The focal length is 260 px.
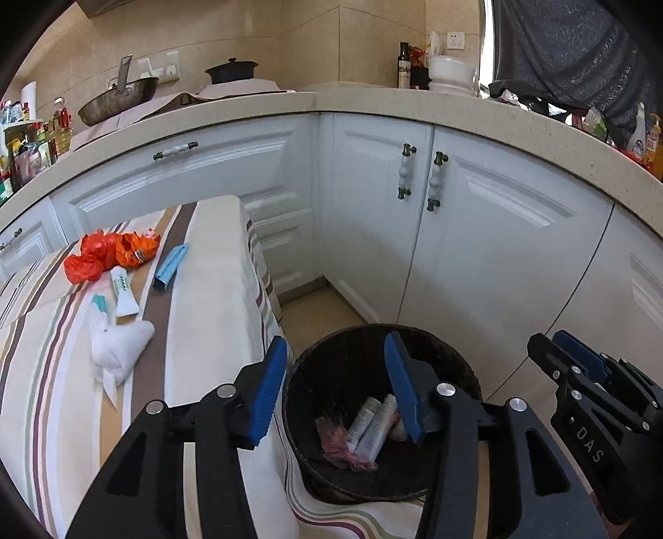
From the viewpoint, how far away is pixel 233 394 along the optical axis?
2.95 inches

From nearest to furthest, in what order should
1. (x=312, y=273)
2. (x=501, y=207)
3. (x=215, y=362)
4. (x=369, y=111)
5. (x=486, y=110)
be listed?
(x=215, y=362)
(x=486, y=110)
(x=501, y=207)
(x=369, y=111)
(x=312, y=273)

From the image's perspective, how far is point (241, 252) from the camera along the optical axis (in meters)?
0.251

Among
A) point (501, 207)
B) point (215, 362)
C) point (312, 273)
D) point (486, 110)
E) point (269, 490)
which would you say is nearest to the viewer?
point (269, 490)

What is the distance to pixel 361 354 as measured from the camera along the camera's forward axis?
398 millimetres

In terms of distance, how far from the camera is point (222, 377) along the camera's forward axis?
0.448ft

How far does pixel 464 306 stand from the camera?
18.80 inches

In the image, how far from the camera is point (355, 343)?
1.282 ft

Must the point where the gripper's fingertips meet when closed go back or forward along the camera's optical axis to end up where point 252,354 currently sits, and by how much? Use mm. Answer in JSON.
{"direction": "forward", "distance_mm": 26}

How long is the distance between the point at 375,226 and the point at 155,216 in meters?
0.505

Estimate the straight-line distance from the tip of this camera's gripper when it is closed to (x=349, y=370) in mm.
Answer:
296

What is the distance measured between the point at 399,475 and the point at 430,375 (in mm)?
315

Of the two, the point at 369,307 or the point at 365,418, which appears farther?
the point at 369,307

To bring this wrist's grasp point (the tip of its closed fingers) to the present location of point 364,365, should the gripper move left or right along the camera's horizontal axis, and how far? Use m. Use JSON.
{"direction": "right", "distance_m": 0.049}

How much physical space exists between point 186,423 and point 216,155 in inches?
25.99

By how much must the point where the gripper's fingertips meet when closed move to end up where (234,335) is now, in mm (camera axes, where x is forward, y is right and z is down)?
(33, -69, 5)

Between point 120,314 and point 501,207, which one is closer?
point 120,314

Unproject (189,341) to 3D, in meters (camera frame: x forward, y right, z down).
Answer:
(0.156, -0.104, 0.045)

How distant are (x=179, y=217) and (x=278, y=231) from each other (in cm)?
48.4

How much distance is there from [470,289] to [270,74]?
1.216 metres

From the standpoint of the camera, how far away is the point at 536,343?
0.123 metres

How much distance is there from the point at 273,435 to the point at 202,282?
0.488 feet

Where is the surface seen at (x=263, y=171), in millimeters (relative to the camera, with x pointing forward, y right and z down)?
(654, -201, -303)

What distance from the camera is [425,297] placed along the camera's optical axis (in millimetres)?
573

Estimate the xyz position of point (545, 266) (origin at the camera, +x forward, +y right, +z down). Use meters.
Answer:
(0.298, 0.332, -0.018)

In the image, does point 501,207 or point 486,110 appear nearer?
point 486,110

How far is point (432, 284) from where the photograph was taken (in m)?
0.541
